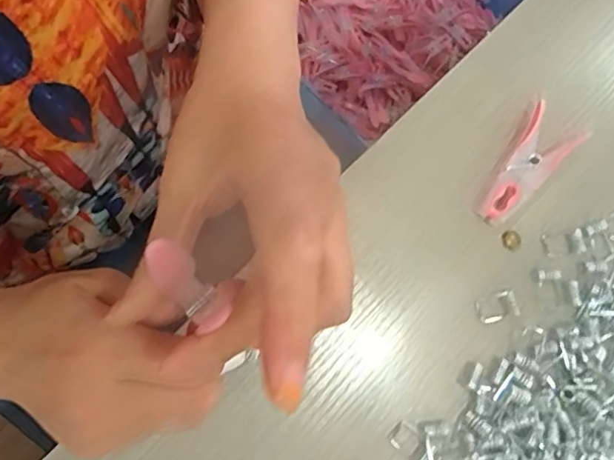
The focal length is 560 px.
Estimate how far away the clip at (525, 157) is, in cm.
33.0
